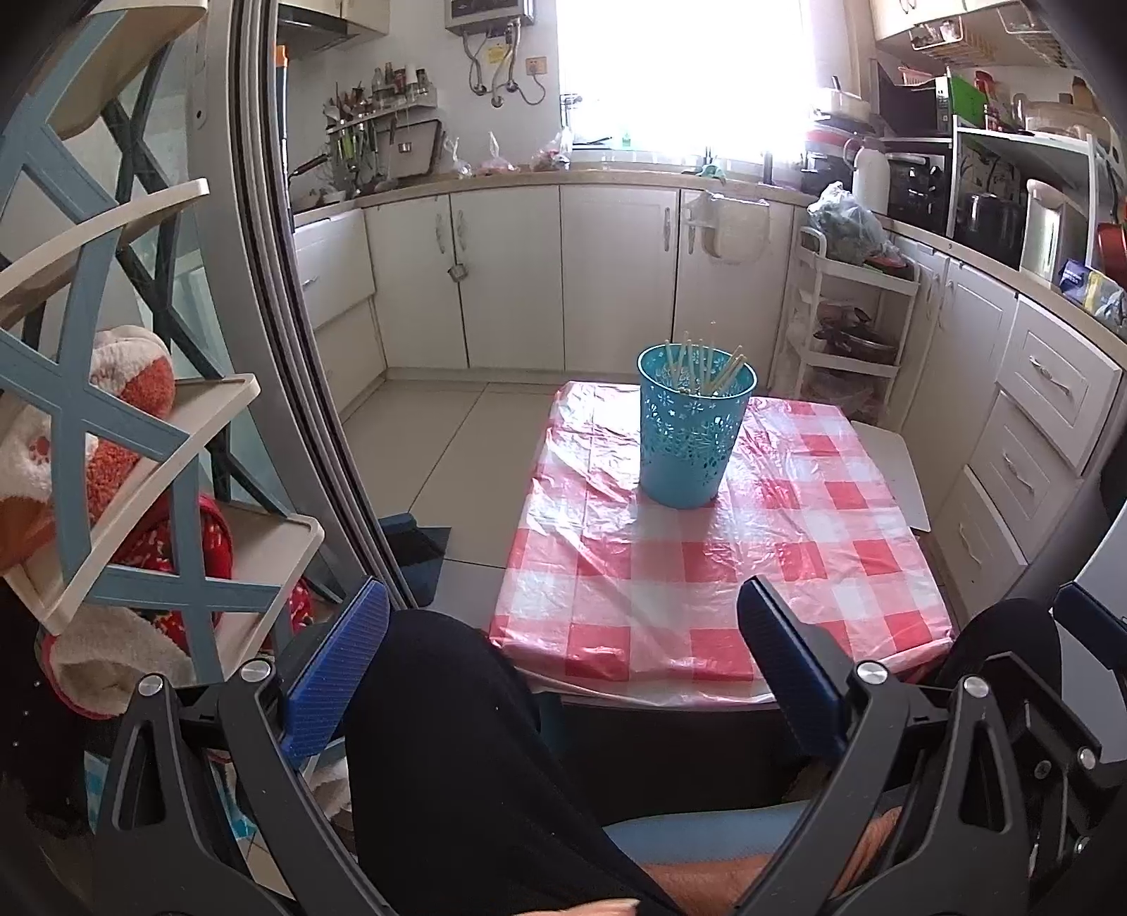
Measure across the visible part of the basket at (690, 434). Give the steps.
Real span ≈ 10.5 cm
Opposite edges: (641, 420), (734, 443)
Apparent span = √((734 - 641)² + (443 - 420)²) = 96 px
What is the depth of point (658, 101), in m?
1.32
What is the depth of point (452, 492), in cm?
117.1
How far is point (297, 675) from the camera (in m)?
0.07
